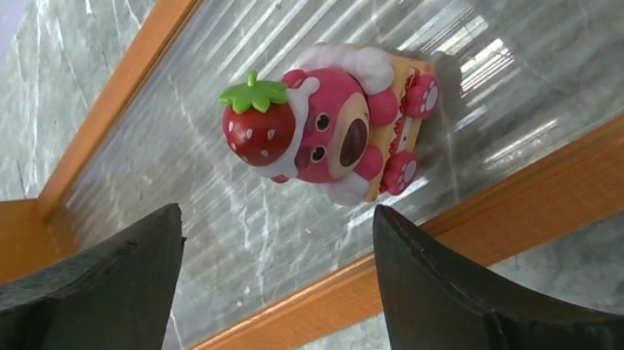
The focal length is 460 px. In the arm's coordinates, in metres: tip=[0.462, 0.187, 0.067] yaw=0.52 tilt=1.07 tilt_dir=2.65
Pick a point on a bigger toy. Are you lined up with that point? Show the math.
Bigger toy: pixel (335, 127)
Spot straight below the gripper: (372, 203)
Error right in the picture ≈ 0.024 m, ignoring height (the point only appears left of the landing spot because of the viewpoint)
Error up in the picture ≈ 0.028 m
Picture right, in the arm's axes = (cos(yaw), sin(yaw)) = (cos(0.52), sin(0.52)) = (0.868, 0.497)
Picture up, in the arm's axes = (-sin(yaw), cos(yaw)) = (-0.497, 0.868)
Move = error right × picture right + error up × picture up = 0.024 × (0.868, 0.497) + 0.028 × (-0.497, 0.868) = (0.007, 0.036) m
New position = tip + move = (0.462, 0.187) + (0.007, 0.036) = (0.469, 0.223) m
Length of the move = √(0.007² + 0.036²) = 0.037 m
Lined up (within 0.02 m)? 0.037 ≥ 0.02, so no
